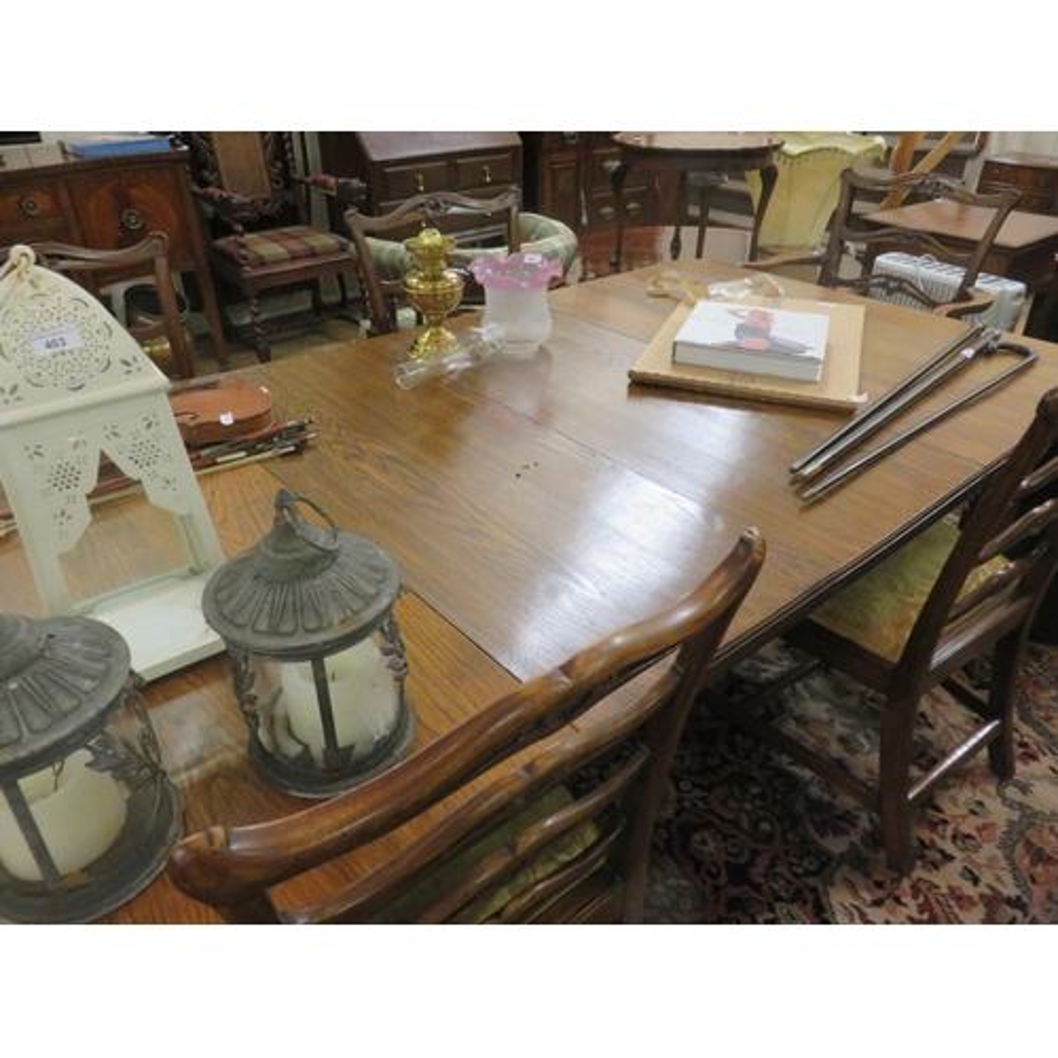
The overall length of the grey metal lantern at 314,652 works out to 25.7 cm.
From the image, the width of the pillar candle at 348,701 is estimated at 9.1 cm.
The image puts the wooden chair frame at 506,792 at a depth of 77.8 cm.
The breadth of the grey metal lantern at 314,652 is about 14.3 cm.
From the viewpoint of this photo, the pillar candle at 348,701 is 92.4 cm away.
